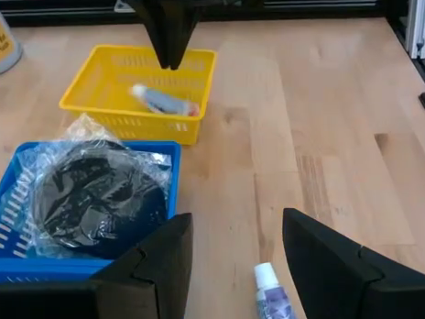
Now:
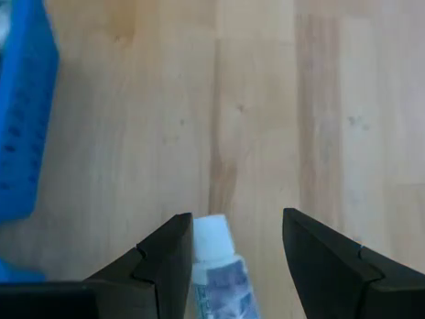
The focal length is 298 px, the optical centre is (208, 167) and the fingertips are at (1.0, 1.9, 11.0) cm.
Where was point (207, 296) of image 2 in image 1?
[266, 306]
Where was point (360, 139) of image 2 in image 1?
[344, 221]
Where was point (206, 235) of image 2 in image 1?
[261, 273]
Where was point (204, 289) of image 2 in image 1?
[265, 302]
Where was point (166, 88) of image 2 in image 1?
[228, 200]
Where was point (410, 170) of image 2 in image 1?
[379, 237]
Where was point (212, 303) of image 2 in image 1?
[270, 310]
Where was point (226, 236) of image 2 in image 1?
[272, 273]
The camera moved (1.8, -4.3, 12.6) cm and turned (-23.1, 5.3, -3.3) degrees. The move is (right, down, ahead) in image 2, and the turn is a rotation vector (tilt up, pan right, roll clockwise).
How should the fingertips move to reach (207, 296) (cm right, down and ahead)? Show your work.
Match in image 1: (266, 306)
Lens distortion: small
With the camera's turn undone = (266, 306) rotated by (23.1, -5.3, 3.3) degrees = (229, 178)
Parallax in y = 178 - 296 = -118 px
Pixels from centre = 178 - 167 = 11 px
Depth = (focal length · move down - pixels from centre · move ahead) / parallax = (298 · (-4.3) - 11 · 12.6) / (-118) = (-1281.4 - 138.6) / (-118) = -1420 / (-118) = 12.0 cm
Right of the camera = (x - centre x) · depth / focal length = (207 - 208) · 12.0 / 298 = 0.0 cm
Down from the camera = (y - centre y) · depth / focal length = (296 - 167) · 12.0 / 298 = 5.2 cm
Offset = (right, down, depth) - fingertips = (0.0, 5.2, 12.0) - (1.0, 1.9, 11.0) = (-1.0, 3.3, 1.0) cm
Between the fingers? no
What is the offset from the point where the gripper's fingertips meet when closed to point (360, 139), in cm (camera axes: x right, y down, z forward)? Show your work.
Match in image 1: (344, 221)
Lens distortion: small
With the camera's turn undone = (344, 221) rotated by (23.1, -5.3, 3.3) degrees = (312, 106)
Parallax in x = 312 - 360 = -48 px
Pixels from centre = 312 - 208 = 104 px
Depth = (focal length · move right - pixels from centre · move ahead) / parallax = (298 · 1.8 - 104 · 12.6) / (-48) = (536.4 - 1310.4) / (-48) = -774 / (-48) = 16.1 cm
Right of the camera = (x - centre x) · depth / focal length = (360 - 208) · 16.1 / 298 = 8.2 cm
Down from the camera = (y - centre y) · depth / focal length = (139 - 167) · 16.1 / 298 = -1.5 cm
Offset = (right, down, depth) - fingertips = (8.2, -1.5, 16.1) - (1.0, 1.9, 11.0) = (7.2, -3.4, 5.1) cm
Between the fingers? no
